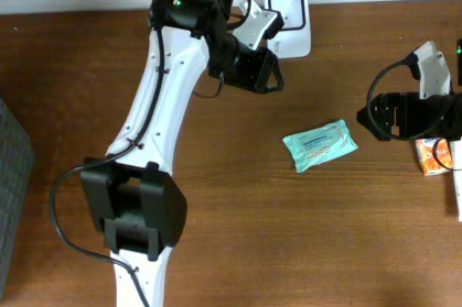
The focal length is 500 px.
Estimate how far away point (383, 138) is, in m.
0.700
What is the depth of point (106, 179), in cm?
52.2
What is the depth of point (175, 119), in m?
0.569
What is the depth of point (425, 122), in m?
0.691
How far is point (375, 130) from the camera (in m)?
0.723
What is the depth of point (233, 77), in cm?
75.6
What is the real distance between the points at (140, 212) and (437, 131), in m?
0.399
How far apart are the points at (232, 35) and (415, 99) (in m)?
0.274
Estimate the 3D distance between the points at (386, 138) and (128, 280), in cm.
38.6
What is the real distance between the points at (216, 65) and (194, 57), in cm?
13.4
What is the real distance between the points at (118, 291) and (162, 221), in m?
0.139
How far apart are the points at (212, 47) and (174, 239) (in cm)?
24.0
